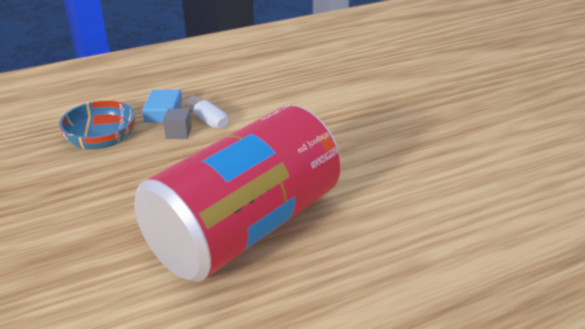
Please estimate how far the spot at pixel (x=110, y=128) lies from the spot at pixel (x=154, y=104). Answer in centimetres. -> 4cm.
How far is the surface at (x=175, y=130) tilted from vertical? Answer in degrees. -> 0 degrees.
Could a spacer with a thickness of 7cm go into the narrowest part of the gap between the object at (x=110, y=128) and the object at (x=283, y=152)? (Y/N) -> Y.
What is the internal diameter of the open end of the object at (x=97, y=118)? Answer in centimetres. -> 5cm.
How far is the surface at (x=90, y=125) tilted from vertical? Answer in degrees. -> 90 degrees.
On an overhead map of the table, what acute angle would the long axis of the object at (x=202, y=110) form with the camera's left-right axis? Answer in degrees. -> 50 degrees.
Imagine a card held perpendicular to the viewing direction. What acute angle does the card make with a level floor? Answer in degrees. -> 55 degrees.
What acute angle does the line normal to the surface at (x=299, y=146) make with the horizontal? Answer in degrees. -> 51 degrees.
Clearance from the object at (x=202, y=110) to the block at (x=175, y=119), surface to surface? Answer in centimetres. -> 1cm.
